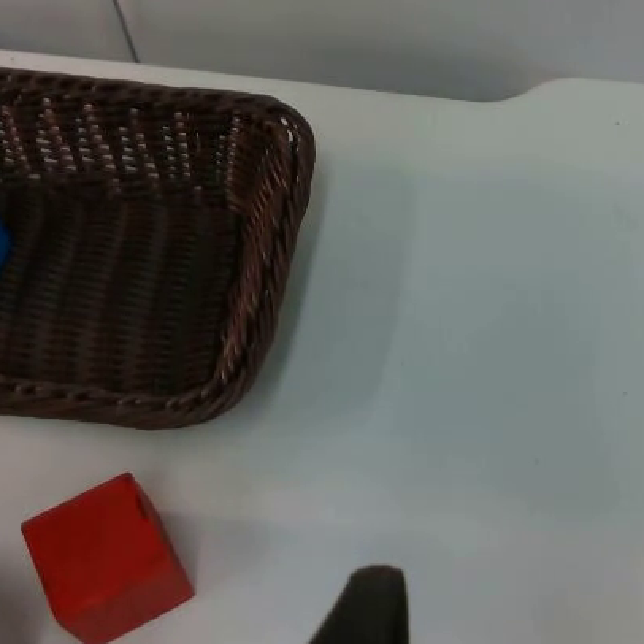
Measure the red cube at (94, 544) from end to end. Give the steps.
Real size ~ 6.4 cm
Edges: (72, 499), (136, 627)
Size in the image = sqrt((136 - 72)**2 + (627 - 499)**2) = 143 px
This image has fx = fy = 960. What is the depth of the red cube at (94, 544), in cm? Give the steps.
Distance = focal length * real size / size in the image = 960 * 6.4 / 143 = 43.0 cm
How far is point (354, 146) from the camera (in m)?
0.59
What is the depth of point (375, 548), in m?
0.46
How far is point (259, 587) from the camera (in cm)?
44.8
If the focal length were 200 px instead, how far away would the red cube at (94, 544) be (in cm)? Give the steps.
Distance = focal length * real size / size in the image = 200 * 6.4 / 143 = 9.0 cm
